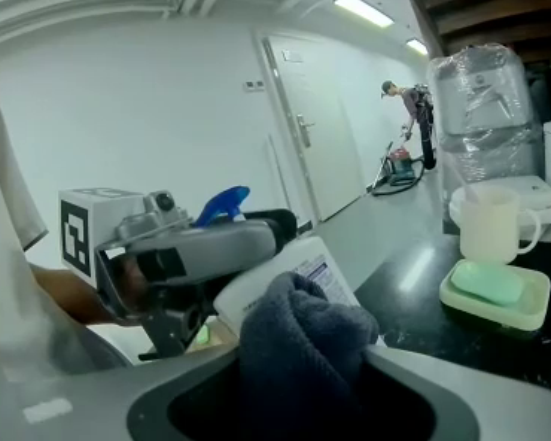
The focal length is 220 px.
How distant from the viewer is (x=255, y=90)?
6.298 feet

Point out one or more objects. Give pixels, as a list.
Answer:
- dark grey cloth (294, 364)
- bottle (314, 257)

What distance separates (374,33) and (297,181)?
320.0 cm

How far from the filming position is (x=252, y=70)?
1.90m

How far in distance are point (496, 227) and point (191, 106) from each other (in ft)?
6.36

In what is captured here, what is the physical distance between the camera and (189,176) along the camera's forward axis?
1.67 meters

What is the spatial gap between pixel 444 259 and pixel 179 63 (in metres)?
2.10

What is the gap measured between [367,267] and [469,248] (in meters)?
1.29

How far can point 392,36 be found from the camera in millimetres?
3082

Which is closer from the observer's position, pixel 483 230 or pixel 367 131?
pixel 483 230

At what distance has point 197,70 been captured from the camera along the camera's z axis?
163.8 cm

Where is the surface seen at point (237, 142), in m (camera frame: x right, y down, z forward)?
(-0.326, -0.657, 1.859)

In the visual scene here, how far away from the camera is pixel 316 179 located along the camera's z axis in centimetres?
230.5

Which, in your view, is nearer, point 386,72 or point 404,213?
point 404,213

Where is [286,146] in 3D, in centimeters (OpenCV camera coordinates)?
(9.8, -71.0, 211.5)

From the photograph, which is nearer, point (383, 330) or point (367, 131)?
point (383, 330)

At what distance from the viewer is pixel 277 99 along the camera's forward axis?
6.732 feet

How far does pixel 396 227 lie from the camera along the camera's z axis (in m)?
1.78
